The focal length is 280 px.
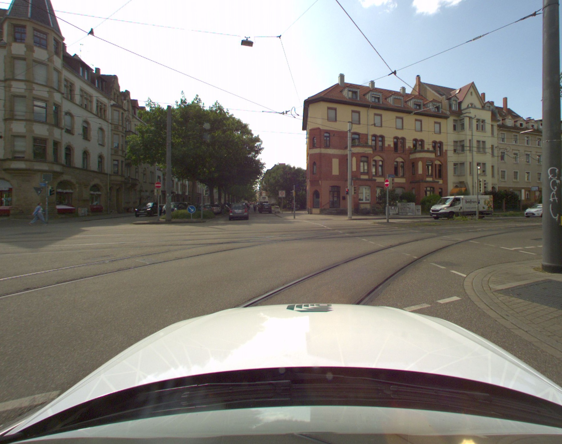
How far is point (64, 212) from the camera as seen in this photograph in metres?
31.3

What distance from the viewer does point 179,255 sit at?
27.2 feet

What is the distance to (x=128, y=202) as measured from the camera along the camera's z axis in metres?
45.9

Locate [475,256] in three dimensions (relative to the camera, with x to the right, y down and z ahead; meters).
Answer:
(5.42, 0.96, 7.27)

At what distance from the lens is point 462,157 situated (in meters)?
39.3

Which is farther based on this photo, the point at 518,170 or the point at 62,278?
the point at 518,170

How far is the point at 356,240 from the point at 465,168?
3930 centimetres

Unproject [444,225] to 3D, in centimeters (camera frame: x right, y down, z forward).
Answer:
(1019, 25, 1626)

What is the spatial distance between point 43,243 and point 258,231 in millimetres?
8651

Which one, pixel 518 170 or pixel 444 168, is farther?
pixel 518 170

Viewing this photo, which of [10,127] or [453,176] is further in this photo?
[453,176]

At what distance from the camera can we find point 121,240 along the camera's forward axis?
1219 cm

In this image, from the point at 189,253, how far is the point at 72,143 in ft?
105

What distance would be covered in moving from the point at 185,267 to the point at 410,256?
19.1 feet

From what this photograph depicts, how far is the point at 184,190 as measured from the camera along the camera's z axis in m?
79.8

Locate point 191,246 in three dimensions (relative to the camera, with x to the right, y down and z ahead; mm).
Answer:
(-3076, 812, 10085)

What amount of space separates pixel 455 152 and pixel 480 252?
3942 cm

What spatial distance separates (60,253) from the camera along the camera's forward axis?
906cm

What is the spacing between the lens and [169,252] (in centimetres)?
886

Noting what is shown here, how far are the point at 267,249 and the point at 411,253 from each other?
436cm

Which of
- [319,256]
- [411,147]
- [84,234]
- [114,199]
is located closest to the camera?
[319,256]

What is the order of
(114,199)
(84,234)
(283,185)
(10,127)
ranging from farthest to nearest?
(283,185) > (114,199) > (10,127) > (84,234)

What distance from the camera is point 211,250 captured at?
359 inches
